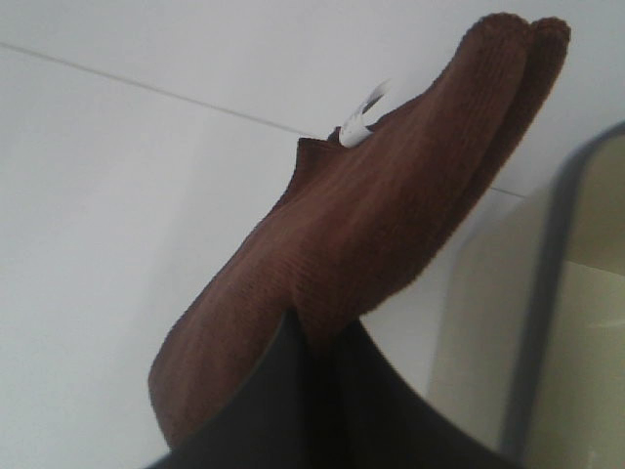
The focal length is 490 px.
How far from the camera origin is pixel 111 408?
0.39m

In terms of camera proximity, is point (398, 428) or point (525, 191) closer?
point (398, 428)

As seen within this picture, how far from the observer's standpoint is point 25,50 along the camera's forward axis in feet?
1.52

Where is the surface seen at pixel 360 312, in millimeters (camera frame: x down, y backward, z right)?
(20, -106, 10)

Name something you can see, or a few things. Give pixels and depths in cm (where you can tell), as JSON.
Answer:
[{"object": "white tag", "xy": [357, 116]}, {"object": "folded towel", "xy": [391, 224], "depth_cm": 9.8}]

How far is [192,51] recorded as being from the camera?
1.545ft

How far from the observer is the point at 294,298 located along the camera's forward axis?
0.11m

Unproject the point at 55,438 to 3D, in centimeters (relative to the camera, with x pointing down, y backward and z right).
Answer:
(17.2, -38.6, -20.1)

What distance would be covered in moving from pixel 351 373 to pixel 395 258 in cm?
2.5

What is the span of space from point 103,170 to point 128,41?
13.0 cm

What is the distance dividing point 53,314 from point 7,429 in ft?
0.30

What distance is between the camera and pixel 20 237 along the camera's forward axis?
1.383 ft

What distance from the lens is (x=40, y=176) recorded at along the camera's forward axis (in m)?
0.43

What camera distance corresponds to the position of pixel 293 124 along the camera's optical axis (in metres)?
0.46

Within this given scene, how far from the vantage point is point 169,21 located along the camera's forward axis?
47.7 cm

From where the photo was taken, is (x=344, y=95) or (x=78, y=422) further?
(x=344, y=95)

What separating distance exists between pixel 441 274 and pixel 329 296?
0.34 m

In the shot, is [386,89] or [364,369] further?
[386,89]
